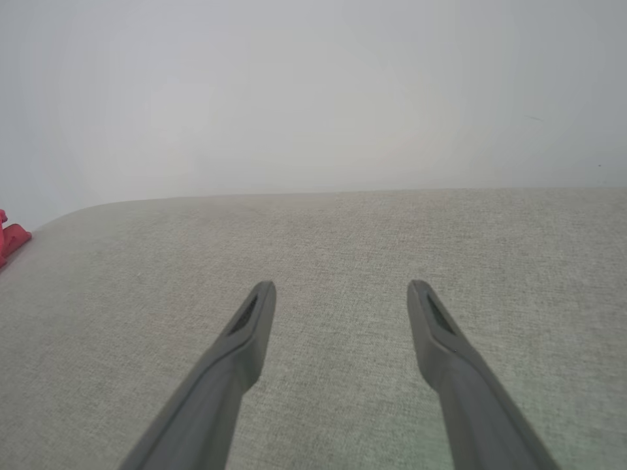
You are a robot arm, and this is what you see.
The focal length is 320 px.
### Distance from camera: which is greater, point (x=496, y=303) or the pale wall located at (x=335, y=85)? Reply in plain English.
For point (x=496, y=303) versus the pale wall located at (x=335, y=85), the deeper object is the pale wall located at (x=335, y=85).

### More than 140cm between the camera and point (x=176, y=162)? (Y/N)
N.

### is point (x=439, y=190) more distant from the lens than point (x=293, y=351)
(Y/N)
Y.

### Give me the depth of point (x=458, y=312). No need to be exact. Reply in plain English.
The distance from the camera to point (x=458, y=312) comes out to 17cm.

